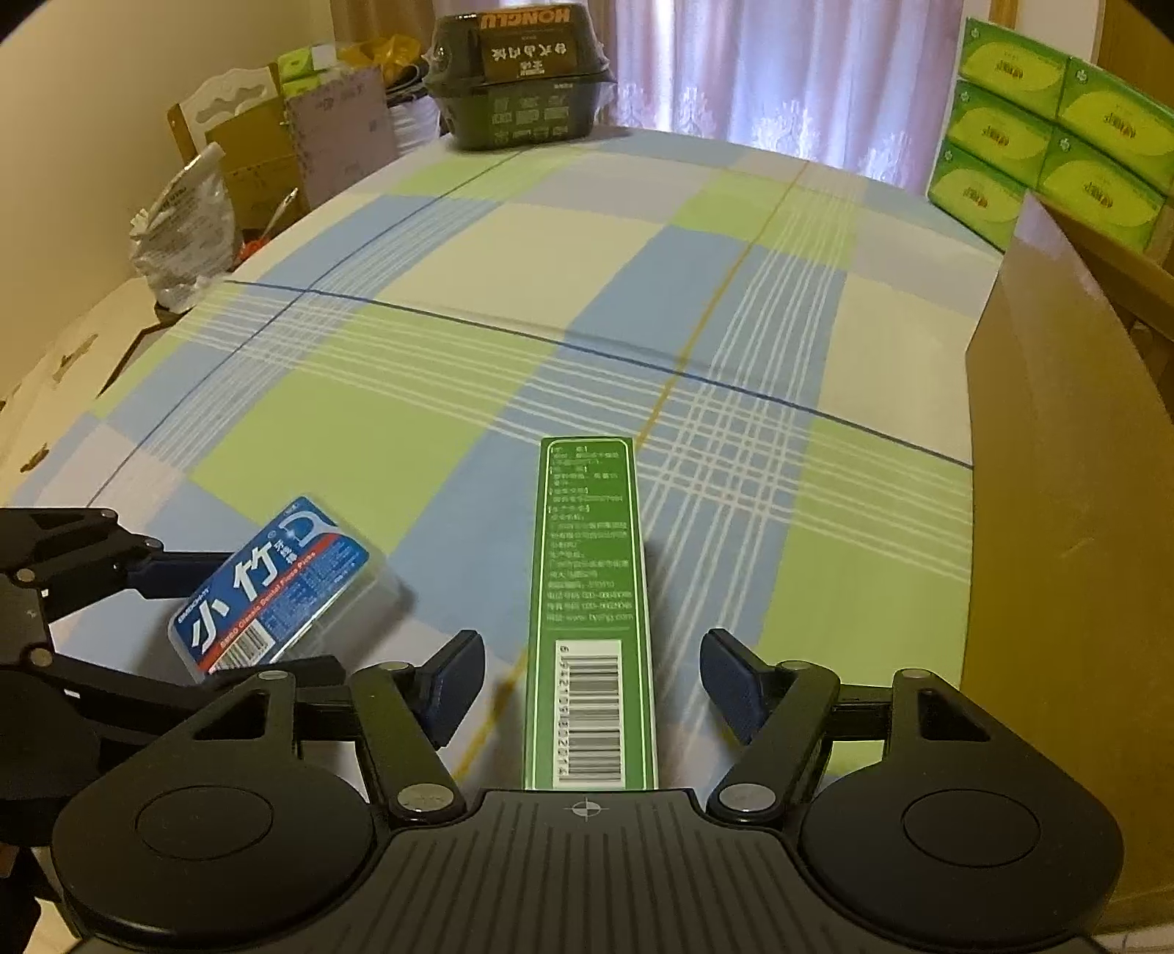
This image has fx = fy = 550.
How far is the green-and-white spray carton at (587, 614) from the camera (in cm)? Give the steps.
True span ≈ 2.7 cm
Edges: (530, 614), (649, 614)
Span in the image = 649 - 530 = 119 px
Distance = focal length * true span / span in the image = 550 * 2.7 / 119 = 12.5 cm
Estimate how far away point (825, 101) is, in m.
1.004
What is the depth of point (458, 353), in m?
0.298
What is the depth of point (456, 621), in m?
0.199
